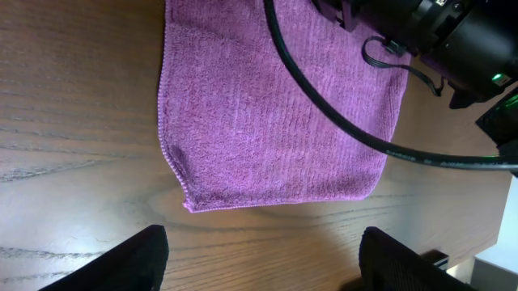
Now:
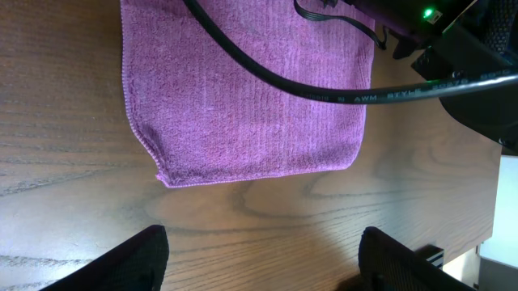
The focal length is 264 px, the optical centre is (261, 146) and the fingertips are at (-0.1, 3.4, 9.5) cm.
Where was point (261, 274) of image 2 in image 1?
[264, 274]
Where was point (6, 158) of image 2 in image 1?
[1, 143]
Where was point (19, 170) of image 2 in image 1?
[15, 156]
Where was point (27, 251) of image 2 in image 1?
[23, 243]
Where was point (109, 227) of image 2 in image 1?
[110, 221]
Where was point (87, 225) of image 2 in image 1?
[87, 218]
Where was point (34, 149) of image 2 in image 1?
[31, 135]
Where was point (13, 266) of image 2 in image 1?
[7, 258]
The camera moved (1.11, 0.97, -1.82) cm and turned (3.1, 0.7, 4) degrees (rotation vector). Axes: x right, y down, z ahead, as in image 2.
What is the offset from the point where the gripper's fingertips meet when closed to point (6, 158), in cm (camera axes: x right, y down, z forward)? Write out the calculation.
Same point in image 1: (1, 143)
Lens distortion: small
Corrected for the turn = (1, 143) rotated by (-3.1, -0.7, -4) degrees = (-5, 176)
Shift in y = 176 - 158 = 18 px
Pixels from centre = 176 - 146 = 30 px
Depth = (focal length * move down - pixels from centre * move ahead) / shift = (264 * 0.97 - 30 * (-1.82)) / 18 = (256.08 - (-54.6)) / 18 = 310.68 / 18 = 17.3 cm
Right of the camera ≈ -16.9 cm
Down from the camera ≈ 0.8 cm
From the fingertips = (right, down, depth) - fingertips = (-16.9, 0.8, 17.3) - (-0.1, 3.4, 9.5) = (-16.8, -2.6, 7.8) cm
Is that point where the fingertips would close? no
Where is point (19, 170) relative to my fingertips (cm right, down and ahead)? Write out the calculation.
Same point in image 1: (15, 156)
Lens distortion: small
Corrected for the turn = (15, 156) rotated by (-3.1, -0.7, -4) degrees = (9, 188)
Shift in y = 188 - 170 = 18 px
Pixels from centre = 188 - 146 = 42 px
Depth = (focal length * move down - pixels from centre * move ahead) / shift = (264 * 0.97 - 42 * (-1.82)) / 18 = (256.08 - (-76.44)) / 18 = 332.52 / 18 = 18.5 cm
Right of the camera ≈ -17.2 cm
Down from the camera ≈ 1.7 cm
From the fingertips = (right, down, depth) - fingertips = (-17.2, 1.7, 18.5) - (-0.1, 3.4, 9.5) = (-17.1, -1.7, 9.0) cm
Is that point where the fingertips would close? no
